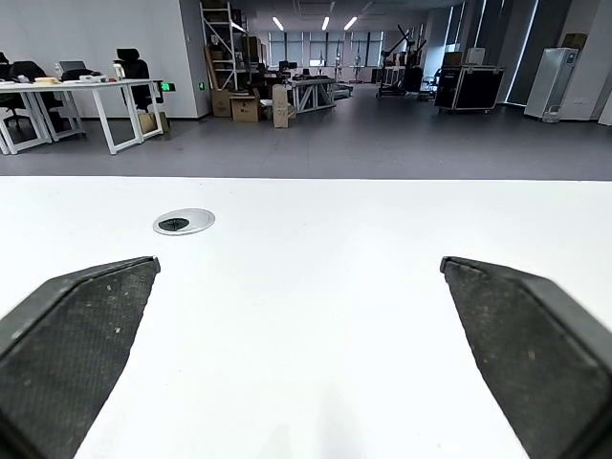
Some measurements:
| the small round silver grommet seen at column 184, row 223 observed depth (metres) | 0.38 |
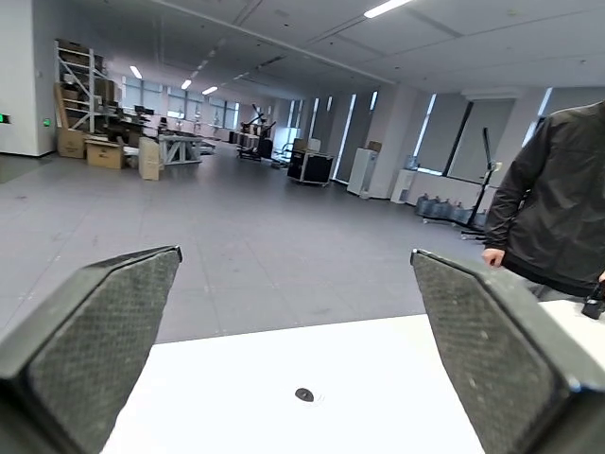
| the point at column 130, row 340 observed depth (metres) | 0.08 |
